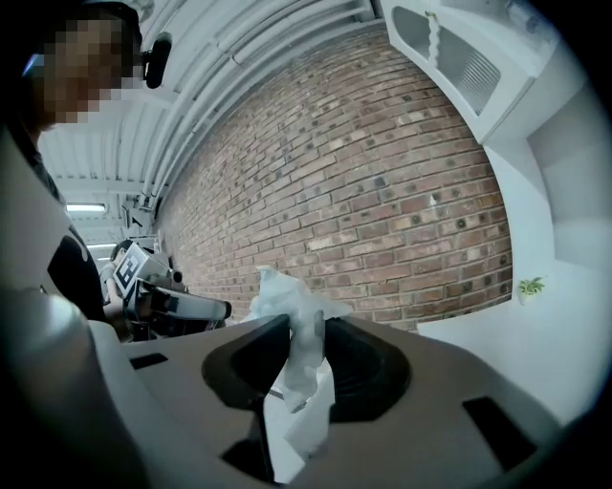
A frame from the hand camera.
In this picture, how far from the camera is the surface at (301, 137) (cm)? 65.4cm
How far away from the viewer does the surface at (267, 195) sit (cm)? 77.5cm
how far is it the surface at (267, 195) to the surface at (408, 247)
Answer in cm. 73.4cm
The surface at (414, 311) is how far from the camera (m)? 0.471m
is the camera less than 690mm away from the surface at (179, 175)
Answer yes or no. no
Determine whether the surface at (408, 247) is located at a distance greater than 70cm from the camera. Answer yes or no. no
